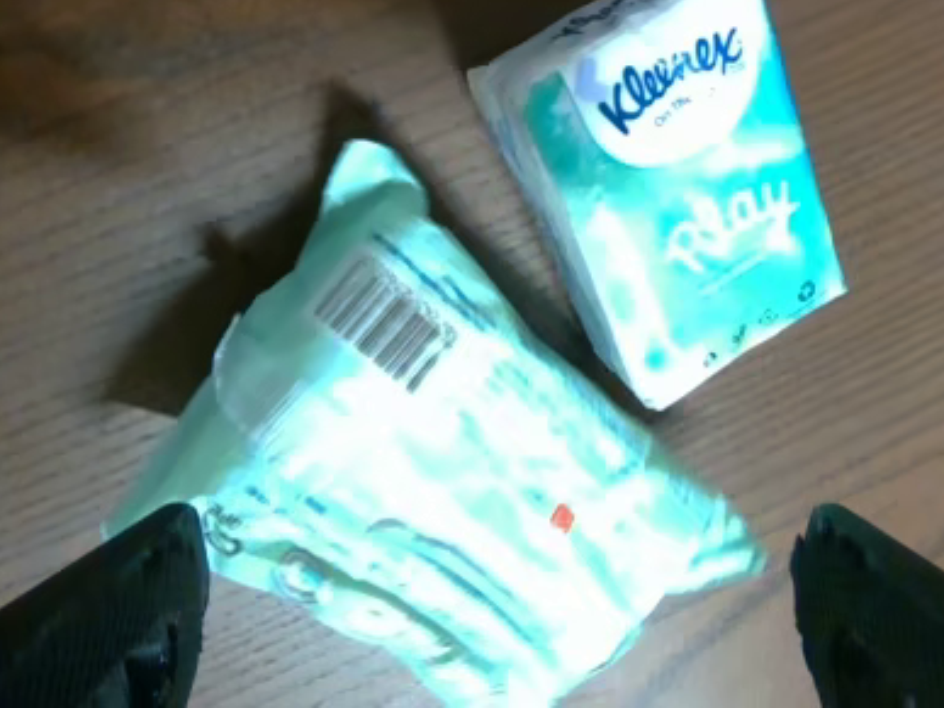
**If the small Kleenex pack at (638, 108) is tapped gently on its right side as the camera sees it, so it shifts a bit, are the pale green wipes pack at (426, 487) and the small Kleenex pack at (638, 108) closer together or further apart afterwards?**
Closer together.

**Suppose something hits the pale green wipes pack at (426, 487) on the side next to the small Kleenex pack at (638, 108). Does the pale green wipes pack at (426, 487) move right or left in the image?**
Left.

